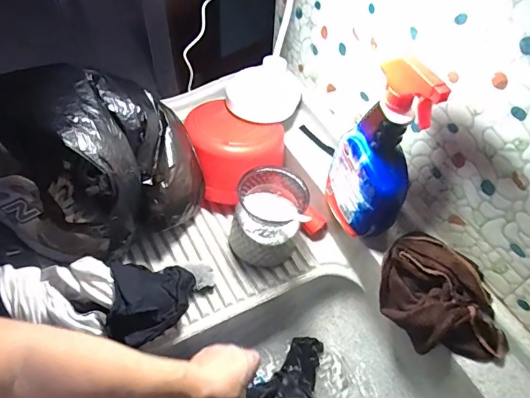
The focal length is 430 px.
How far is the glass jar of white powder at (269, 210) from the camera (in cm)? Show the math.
Edge pixels: (269, 165), (269, 267)
True size ≈ 15.6 cm
Size in the image = 267 − 165 = 102 px
Depth = focal length × true size ÷ size in the image = 430 × 15.6 ÷ 102 = 65.8 cm
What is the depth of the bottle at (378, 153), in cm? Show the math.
Edge pixels: (420, 60), (347, 234)
True size ≈ 24.3 cm
Size in the image = √((420 − 347)² + (234 − 60)²) = 189 px
Depth = focal length × true size ÷ size in the image = 430 × 24.3 ÷ 189 = 55.3 cm
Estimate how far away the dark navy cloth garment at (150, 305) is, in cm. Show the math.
Edge pixels: (114, 284), (195, 284)
True size ≈ 10.5 cm
Size in the image = 195 − 114 = 81 px
Depth = focal length × true size ÷ size in the image = 430 × 10.5 ÷ 81 = 55.7 cm
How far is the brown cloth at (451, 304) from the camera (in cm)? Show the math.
Edge pixels: (392, 243), (500, 361)
True size ≈ 21.4 cm
Size in the image = √((500 − 392)² + (361 − 243)²) = 160 px
Depth = focal length × true size ÷ size in the image = 430 × 21.4 ÷ 160 = 57.5 cm
